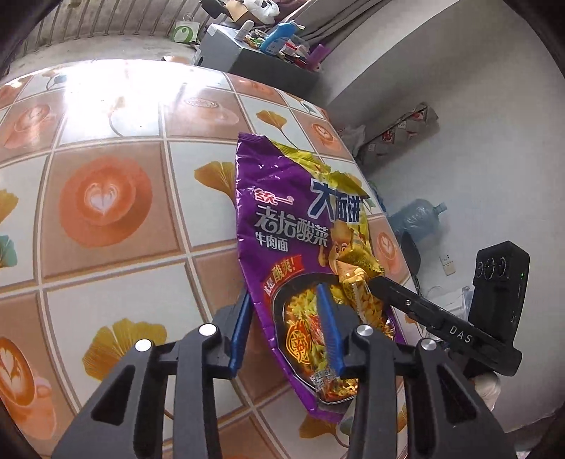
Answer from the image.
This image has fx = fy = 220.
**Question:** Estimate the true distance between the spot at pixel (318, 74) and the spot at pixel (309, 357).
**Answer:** approximately 1299mm

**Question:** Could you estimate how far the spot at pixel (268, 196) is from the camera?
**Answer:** approximately 145mm

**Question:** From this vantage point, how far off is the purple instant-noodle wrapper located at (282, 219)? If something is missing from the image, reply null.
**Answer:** approximately 147mm

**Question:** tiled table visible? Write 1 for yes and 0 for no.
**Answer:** 1

